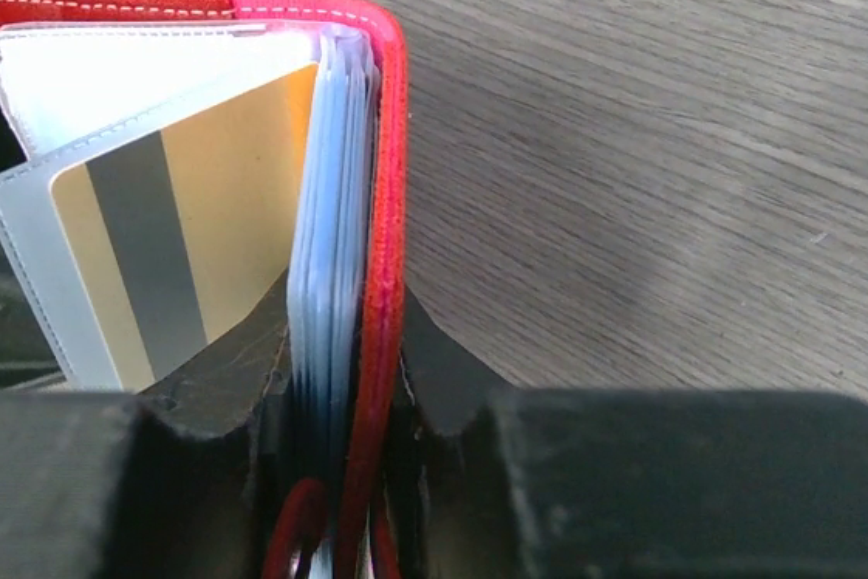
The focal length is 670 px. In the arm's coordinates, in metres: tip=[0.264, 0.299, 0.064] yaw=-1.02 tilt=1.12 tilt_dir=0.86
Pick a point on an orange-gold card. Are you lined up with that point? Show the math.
Orange-gold card: at (178, 225)
Going straight down, the gripper lands at: (435, 291)
Error right in the image ≈ -0.008 m
Error up in the image ≈ 0.010 m
Image right, in the arm's axes = (cos(yaw), sin(yaw)) = (cos(-1.02), sin(-1.02)) = (0.523, -0.852)
Image up, in the arm's axes = (-sin(yaw), cos(yaw)) = (0.852, 0.523)
Move = error right × image right + error up × image up = -0.008 × (0.523, -0.852) + 0.010 × (0.852, 0.523) = (0.004, 0.012) m
New position = tip + move = (0.264, 0.299) + (0.004, 0.012) = (0.268, 0.311) m
Length of the move = √(0.004² + 0.012²) = 0.013 m
Lined up (within 0.02 m)? 0.013 < 0.02, so yes
